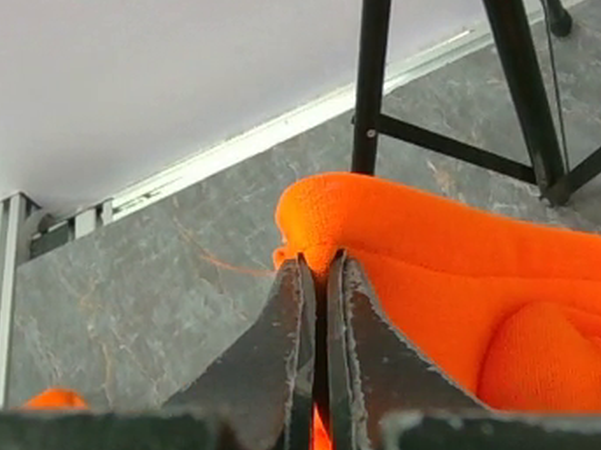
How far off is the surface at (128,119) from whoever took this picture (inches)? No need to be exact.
It's about 27 in away.

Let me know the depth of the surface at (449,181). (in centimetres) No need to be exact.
The depth is 53 cm.

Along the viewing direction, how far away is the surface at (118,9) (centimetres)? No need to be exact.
Estimated at 60 cm.

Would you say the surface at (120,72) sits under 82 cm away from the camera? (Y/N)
Y

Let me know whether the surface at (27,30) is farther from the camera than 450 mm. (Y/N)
Y

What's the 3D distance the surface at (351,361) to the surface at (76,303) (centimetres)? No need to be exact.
My estimate is 56 cm.

